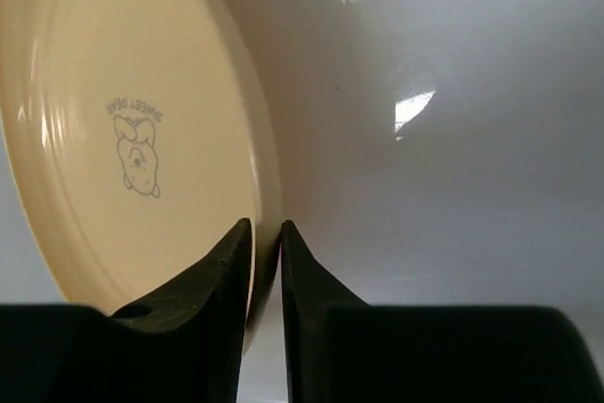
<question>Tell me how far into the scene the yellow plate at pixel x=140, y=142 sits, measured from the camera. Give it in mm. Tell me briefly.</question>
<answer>The camera is 199 mm from the yellow plate.</answer>
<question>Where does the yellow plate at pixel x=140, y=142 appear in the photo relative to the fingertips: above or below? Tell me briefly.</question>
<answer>The yellow plate at pixel x=140, y=142 appears above the fingertips in the photo.</answer>
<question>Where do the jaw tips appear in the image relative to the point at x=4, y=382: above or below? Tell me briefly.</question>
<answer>In the image, the jaw tips are above the point at x=4, y=382.</answer>
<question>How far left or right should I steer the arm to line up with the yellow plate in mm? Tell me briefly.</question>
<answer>About 58 mm to the left.</answer>
